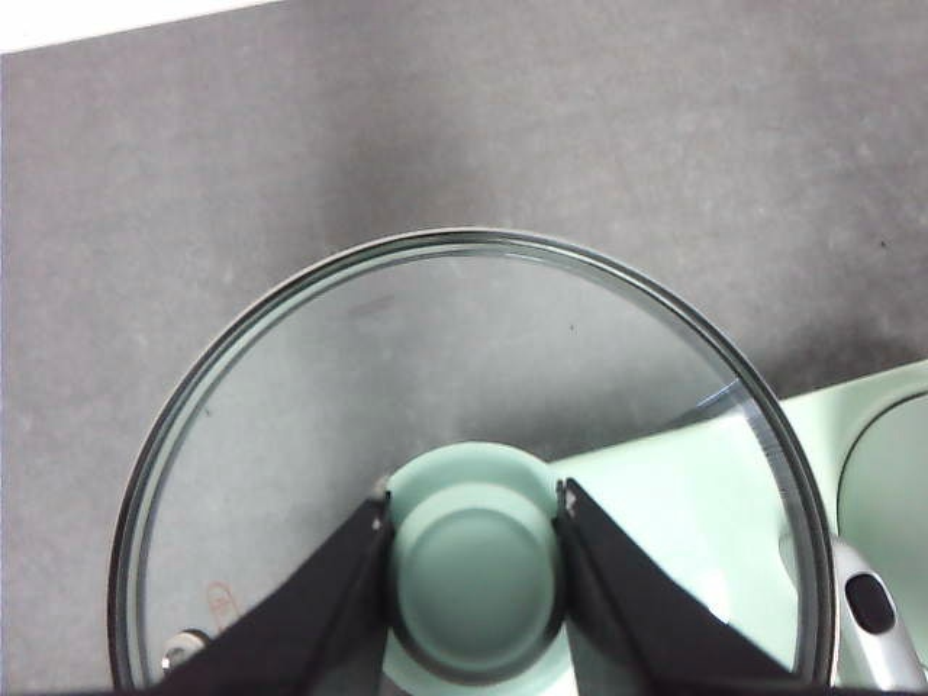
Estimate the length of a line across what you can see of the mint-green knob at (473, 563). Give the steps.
True size ~ 2.6 cm
Opposite edges: (387, 568), (559, 560)
Size in the image = sqrt((559 - 387)**2 + (568 - 560)**2) = 172 px
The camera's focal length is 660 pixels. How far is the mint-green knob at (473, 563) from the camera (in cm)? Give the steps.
Depth = focal length * true size / size in the image = 660 * 2.6 / 172 = 10.0 cm
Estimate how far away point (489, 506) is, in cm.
10.3
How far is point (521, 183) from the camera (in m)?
0.449
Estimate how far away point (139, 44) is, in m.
0.462
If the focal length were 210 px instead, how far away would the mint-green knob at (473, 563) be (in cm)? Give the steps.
Depth = focal length * true size / size in the image = 210 * 2.6 / 172 = 3.2 cm
